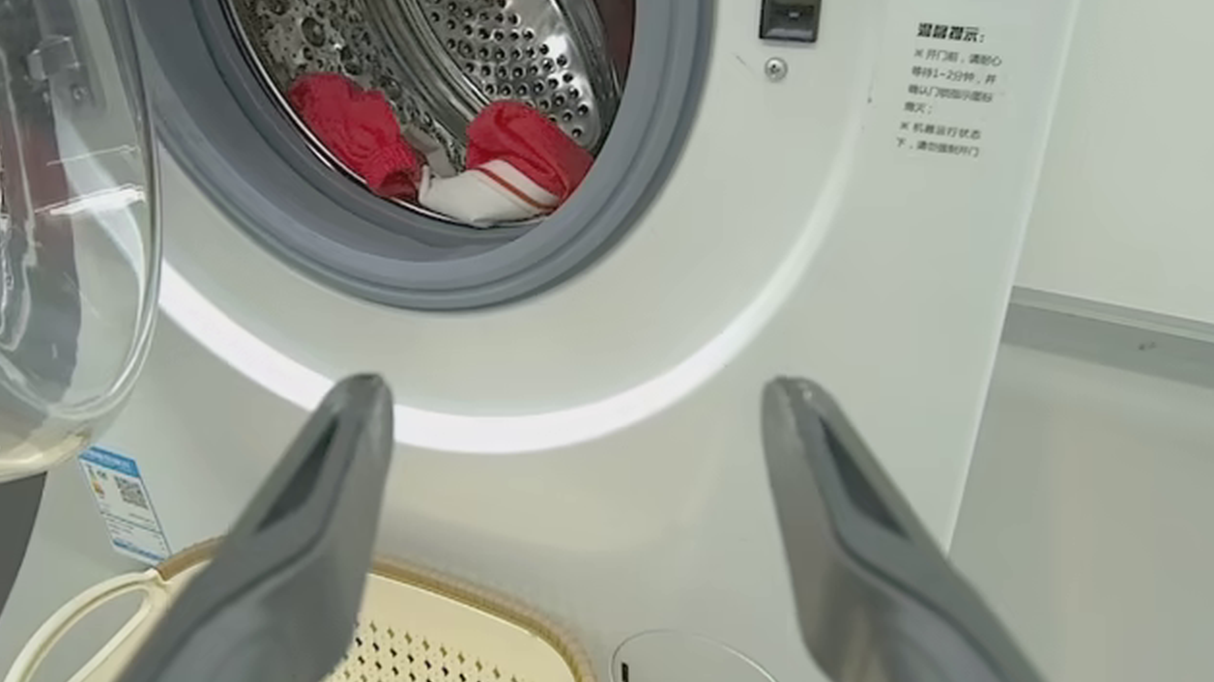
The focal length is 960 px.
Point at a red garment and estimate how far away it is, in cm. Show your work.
Location: (346, 113)
Opposite edges: (308, 76), (417, 185)
Size in pixels = √((417 - 308)² + (185 - 76)²) = 154 px
Actual size ≈ 9.4 cm
Distance from the camera = focal length × actual size / size in pixels = 960 × 9.4 / 154 = 58.6 cm
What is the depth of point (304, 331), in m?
0.525
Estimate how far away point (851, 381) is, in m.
0.379
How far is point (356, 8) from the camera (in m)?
0.755
